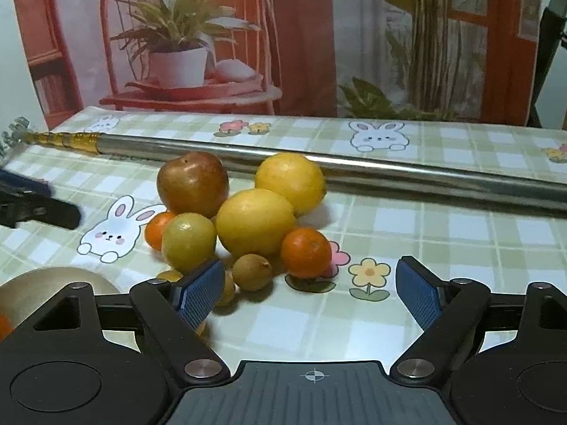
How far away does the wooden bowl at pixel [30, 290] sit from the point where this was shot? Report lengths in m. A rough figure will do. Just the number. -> 0.23
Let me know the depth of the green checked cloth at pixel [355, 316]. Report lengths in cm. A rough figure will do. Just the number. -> 23
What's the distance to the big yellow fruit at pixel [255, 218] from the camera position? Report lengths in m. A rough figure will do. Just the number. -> 0.26
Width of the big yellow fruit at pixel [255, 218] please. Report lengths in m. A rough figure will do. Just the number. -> 0.06
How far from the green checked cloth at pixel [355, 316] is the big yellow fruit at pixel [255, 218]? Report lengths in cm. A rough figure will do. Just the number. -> 10
